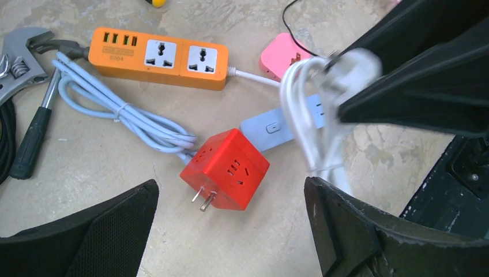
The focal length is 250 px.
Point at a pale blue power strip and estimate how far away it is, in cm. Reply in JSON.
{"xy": [265, 130], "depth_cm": 30.1}
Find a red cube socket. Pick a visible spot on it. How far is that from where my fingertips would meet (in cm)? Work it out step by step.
Where the fingertips would meet: pixel (235, 181), depth ≈ 14.8 cm
Red cube socket: pixel (225, 171), depth ≈ 23.1 cm
Forward = object depth - fingertip depth = 23.1 - 14.8 = 8.3 cm
Right of the fingertips ≈ -1.4 cm
Down from the fingertips ≈ 0.5 cm
Total distance = √(forward² + right² + down²) = √(8.3² + (-1.4)² + 0.5²) = 8.4 cm
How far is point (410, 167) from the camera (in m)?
0.364
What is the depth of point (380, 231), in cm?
7.4
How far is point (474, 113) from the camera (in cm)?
13.7
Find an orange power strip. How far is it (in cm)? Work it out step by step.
Position in the image: (136, 56)
Edge pixels: (90, 49), (226, 69)
Apparent size = √((226 - 90)² + (69 - 49)²) = 137 px
Real size ≈ 15.6 cm
Depth = focal length × real size / apparent size = 250 × 15.6 / 137 = 28.5 cm
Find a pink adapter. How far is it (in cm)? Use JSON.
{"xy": [282, 53], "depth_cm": 33.9}
